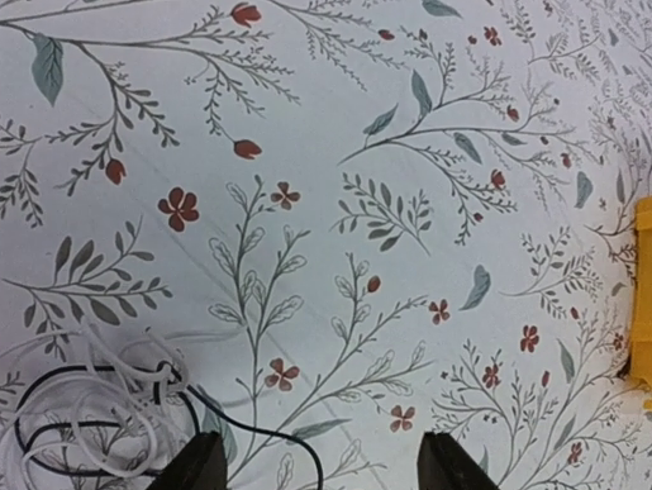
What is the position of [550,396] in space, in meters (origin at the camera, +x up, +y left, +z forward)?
(-0.092, -0.135, 0.226)

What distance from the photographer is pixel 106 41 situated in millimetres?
164

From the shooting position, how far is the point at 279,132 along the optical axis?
188 mm

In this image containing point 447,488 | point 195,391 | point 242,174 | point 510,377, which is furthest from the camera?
point 510,377

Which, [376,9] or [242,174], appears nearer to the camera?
[242,174]

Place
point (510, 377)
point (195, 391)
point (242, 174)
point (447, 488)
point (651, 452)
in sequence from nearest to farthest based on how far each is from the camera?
point (447, 488) < point (195, 391) < point (242, 174) < point (510, 377) < point (651, 452)

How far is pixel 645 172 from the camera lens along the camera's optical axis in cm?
31.6

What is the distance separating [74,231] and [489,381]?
210 millimetres

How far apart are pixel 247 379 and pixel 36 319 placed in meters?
0.088

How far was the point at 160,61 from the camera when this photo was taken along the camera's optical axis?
0.565 ft

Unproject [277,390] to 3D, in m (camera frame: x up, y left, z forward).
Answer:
(-0.060, 0.020, 0.170)

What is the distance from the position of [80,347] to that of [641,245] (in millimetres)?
375

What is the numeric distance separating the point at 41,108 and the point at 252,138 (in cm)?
9.5

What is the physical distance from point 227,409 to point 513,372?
0.154 m

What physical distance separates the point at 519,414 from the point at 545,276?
8.3 cm

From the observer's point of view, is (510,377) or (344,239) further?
(510,377)

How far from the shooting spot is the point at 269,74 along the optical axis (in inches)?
7.51

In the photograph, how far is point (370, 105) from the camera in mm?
209

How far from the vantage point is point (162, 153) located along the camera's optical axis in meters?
0.167

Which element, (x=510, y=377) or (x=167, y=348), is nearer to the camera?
(x=167, y=348)

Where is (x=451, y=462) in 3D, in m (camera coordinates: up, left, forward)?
(-0.045, -0.026, 0.079)

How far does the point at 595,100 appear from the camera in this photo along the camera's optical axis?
0.300 m

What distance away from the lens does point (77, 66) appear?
0.157 meters
